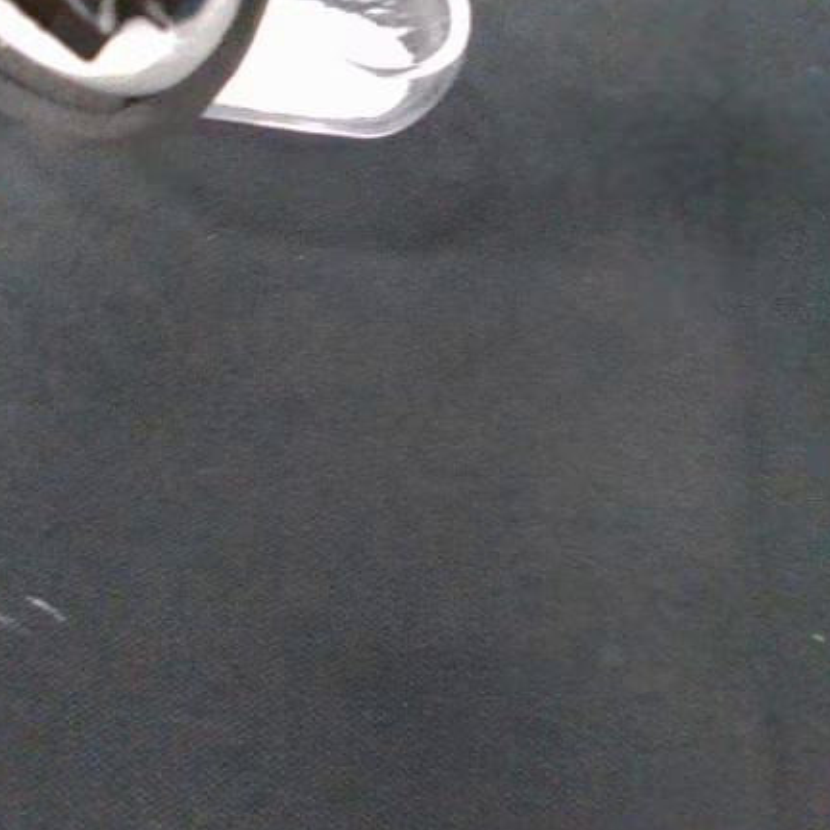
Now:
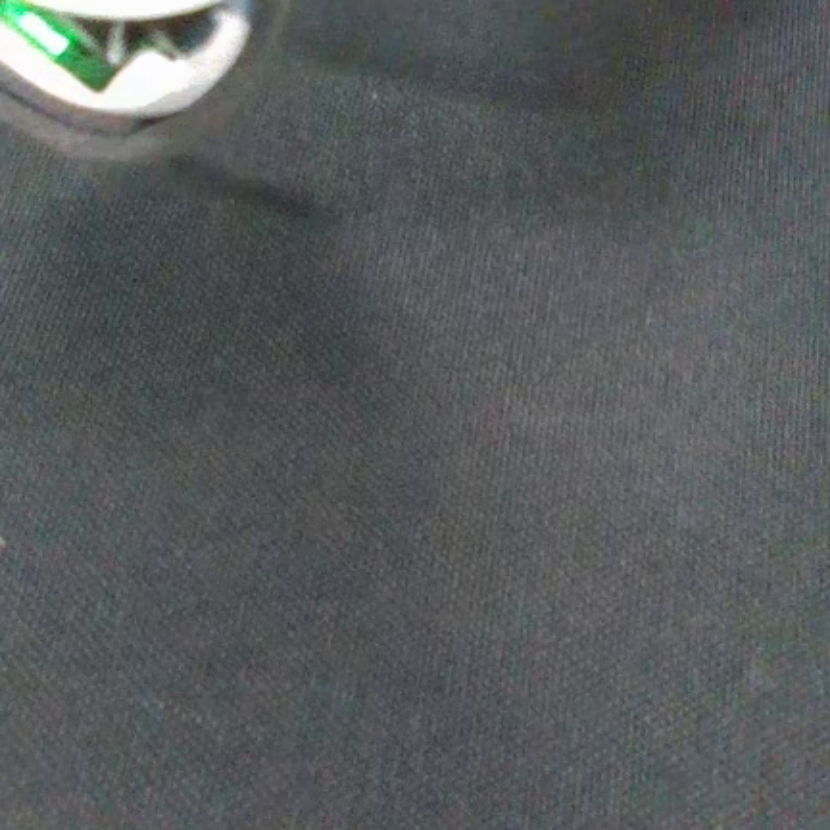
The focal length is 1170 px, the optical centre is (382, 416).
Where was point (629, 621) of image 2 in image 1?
[517, 621]
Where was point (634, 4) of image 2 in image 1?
[489, 153]
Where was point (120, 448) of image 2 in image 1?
[138, 539]
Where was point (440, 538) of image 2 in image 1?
[376, 577]
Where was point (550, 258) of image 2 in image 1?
[440, 358]
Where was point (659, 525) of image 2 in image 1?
[534, 548]
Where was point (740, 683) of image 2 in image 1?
[599, 655]
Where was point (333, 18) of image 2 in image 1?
[262, 193]
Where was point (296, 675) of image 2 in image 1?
[282, 687]
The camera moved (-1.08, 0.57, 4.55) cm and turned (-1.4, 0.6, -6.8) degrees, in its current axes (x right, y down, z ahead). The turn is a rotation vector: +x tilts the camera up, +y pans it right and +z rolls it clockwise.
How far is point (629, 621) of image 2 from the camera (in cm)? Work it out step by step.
Match in image 1: (517, 621)
Lens distortion: small
Without the rotation = (517, 621) rotated by (1.4, -0.6, 6.8) degrees = (481, 605)
Shift in x = 481 - 629 = -148 px
Pixels from centre = 481 - 382 = 99 px
Depth = (focal length · move right - pixels from centre · move ahead) / shift = (1170 · (-1.08) - 99 · 4.55) / (-148) = (-1263.6 - 450.45) / (-148) = -1714.05 / (-148) = 11.6 cm
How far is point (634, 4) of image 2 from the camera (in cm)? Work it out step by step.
Match in image 1: (489, 153)
Lens distortion: small
Without the rotation = (489, 153) rotated by (1.4, -0.6, 6.8) degrees = (509, 137)
Shift in y = 137 - 4 = 133 px
Pixels from centre = 137 - 416 = -279 px
Depth = (focal length · move down - pixels from centre · move ahead) / shift = (1170 · 0.57 - (-279) · 4.55) / 133 = (666.9 - (-1269.45)) / 133 = 1936.35 / 133 = 14.6 cm
